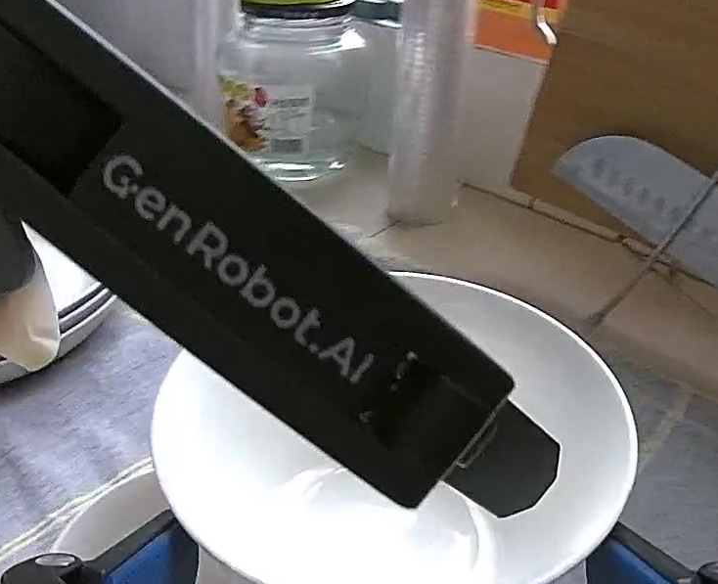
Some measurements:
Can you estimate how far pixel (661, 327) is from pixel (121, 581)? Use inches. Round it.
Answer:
15in
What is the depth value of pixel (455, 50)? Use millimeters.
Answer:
I'd say 438mm.
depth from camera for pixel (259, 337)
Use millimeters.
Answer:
Pixel (259, 337) sits about 75mm away.
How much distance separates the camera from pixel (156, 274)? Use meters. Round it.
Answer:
The camera is 0.07m from pixel (156, 274).
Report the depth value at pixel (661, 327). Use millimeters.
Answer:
404mm.
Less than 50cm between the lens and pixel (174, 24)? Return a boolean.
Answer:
false
